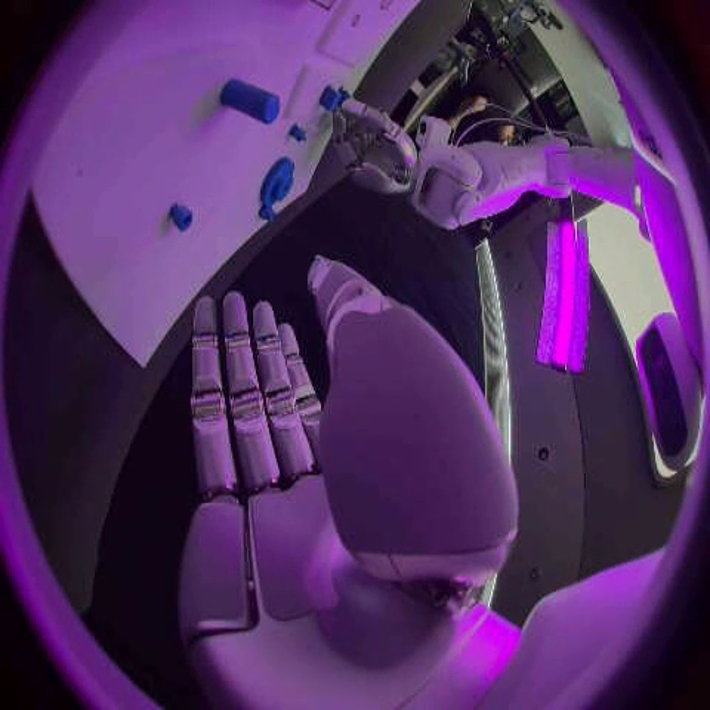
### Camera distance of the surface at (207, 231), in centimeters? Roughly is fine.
16 cm

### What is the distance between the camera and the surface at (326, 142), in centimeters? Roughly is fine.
29 cm

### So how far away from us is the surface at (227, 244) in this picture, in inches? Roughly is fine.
9 in

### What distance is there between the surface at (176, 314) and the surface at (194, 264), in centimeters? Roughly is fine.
6 cm

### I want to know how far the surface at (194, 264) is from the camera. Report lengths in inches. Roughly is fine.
7 in

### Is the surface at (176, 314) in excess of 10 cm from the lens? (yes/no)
yes

